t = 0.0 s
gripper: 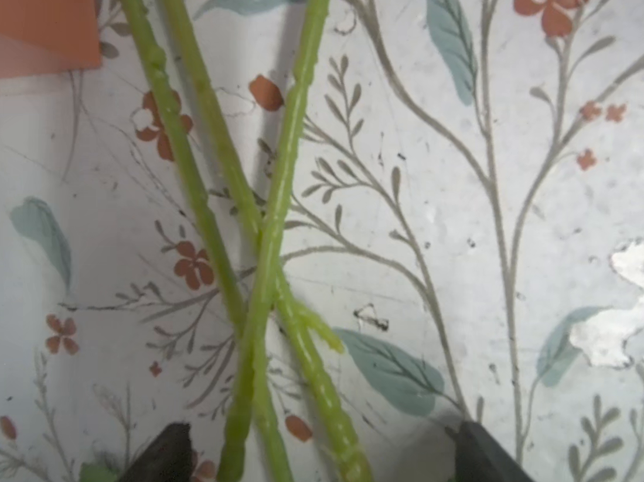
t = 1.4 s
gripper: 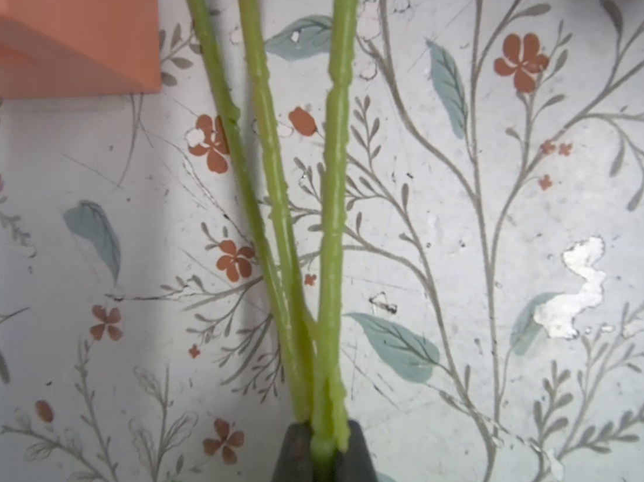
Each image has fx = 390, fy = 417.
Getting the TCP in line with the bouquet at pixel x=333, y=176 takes 0.000 m to the left and 0.045 m up.
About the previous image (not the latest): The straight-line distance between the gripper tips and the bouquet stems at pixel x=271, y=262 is 0.044 m.
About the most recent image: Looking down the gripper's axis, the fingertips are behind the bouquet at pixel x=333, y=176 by 0.050 m.
